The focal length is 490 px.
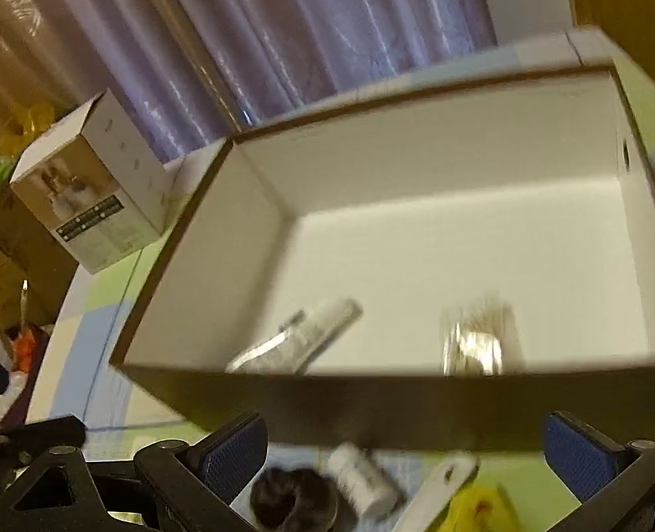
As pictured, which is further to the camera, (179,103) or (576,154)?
(179,103)

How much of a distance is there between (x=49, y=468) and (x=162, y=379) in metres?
0.23

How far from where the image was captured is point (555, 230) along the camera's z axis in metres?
0.37

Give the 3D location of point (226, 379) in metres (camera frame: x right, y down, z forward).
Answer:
(-0.057, 0.062, 0.264)

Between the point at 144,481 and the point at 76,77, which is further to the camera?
the point at 76,77

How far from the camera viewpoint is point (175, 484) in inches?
3.07

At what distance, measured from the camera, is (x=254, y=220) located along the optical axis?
1.569ft

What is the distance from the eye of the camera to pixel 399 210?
18.04 inches

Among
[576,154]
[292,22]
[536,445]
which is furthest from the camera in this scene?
[292,22]

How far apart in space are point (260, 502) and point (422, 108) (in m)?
0.31

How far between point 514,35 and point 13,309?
58.09 inches

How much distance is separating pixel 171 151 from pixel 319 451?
61.08 inches

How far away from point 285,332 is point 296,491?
131mm

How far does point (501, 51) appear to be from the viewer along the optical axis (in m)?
0.59

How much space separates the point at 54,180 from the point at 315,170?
13.16 inches

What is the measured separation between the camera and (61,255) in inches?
50.11

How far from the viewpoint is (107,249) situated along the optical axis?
622mm

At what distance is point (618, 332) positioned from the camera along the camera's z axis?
0.942 feet

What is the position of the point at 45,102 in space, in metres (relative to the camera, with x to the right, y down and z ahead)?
(-1.073, -0.614, 1.560)

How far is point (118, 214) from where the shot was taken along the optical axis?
585mm

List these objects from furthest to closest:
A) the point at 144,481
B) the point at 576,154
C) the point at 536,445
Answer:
the point at 576,154 > the point at 536,445 > the point at 144,481

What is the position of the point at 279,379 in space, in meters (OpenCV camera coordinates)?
(-0.025, 0.057, 0.245)

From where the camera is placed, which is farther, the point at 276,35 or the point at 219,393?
the point at 276,35
